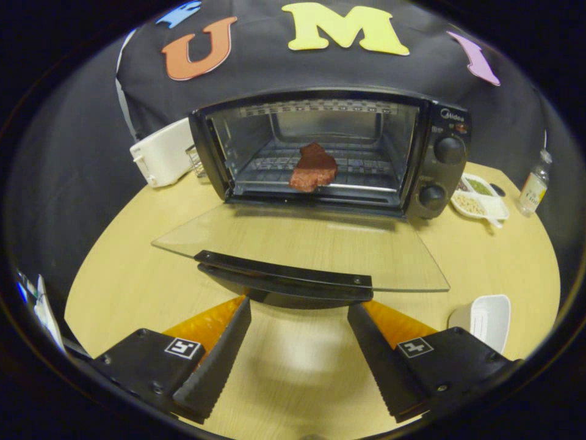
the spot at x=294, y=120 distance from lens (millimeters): 398
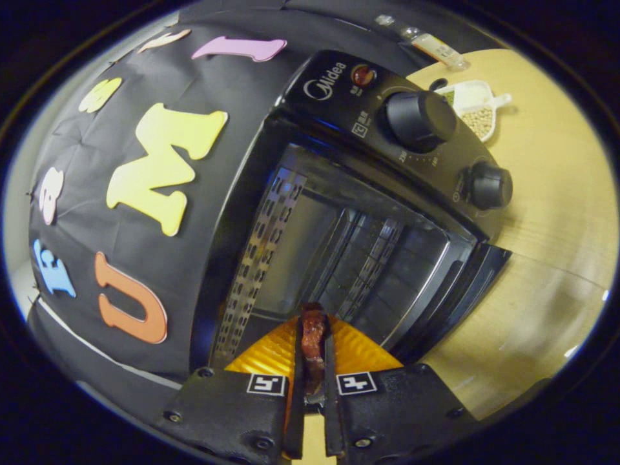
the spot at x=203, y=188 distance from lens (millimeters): 434
